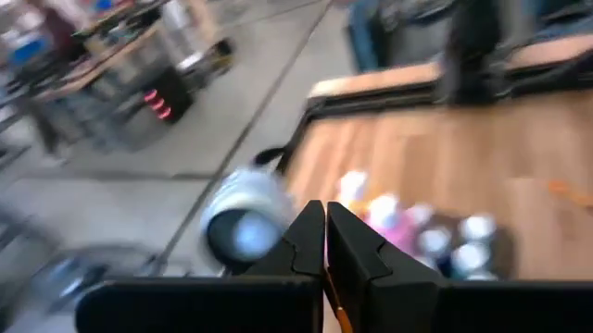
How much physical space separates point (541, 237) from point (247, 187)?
1.262 feet

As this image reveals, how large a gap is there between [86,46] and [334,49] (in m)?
2.560

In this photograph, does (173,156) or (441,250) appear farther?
(173,156)

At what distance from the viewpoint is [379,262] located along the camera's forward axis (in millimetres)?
64

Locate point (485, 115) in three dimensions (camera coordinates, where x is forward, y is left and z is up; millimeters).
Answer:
(560, -354, 102)

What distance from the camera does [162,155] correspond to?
2920 mm

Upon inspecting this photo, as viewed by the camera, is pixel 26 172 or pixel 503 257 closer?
pixel 503 257

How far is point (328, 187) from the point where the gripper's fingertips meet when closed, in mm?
484

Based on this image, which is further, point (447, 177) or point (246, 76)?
point (246, 76)

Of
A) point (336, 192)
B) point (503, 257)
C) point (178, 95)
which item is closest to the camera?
point (503, 257)

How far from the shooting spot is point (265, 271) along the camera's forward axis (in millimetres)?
61

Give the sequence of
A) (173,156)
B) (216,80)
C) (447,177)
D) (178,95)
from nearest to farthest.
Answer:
(447,177), (173,156), (178,95), (216,80)

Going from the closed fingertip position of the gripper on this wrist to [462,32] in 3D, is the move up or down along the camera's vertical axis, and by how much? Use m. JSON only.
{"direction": "up", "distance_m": 0.255}

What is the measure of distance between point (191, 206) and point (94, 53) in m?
2.201

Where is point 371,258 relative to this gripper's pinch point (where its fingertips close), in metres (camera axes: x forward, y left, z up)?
(-0.044, -0.006, -0.001)

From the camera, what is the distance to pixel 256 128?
2616mm

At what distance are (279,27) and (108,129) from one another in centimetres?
271.2

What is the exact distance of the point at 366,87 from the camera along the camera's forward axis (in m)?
0.768

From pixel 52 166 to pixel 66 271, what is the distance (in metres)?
3.281

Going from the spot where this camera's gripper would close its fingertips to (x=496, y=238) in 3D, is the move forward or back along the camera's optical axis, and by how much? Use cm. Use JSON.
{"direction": "forward", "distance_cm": 21.3}

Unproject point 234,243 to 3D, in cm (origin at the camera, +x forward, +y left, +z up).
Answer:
(39.6, 8.4, -9.9)

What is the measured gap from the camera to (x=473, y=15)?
49.4 cm

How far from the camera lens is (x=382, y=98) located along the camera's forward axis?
2.291 ft

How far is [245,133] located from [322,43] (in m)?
1.498

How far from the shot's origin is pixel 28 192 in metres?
3.455

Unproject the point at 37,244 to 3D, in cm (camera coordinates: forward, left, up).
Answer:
(250.2, 220.1, -63.8)

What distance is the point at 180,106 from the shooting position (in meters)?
3.380
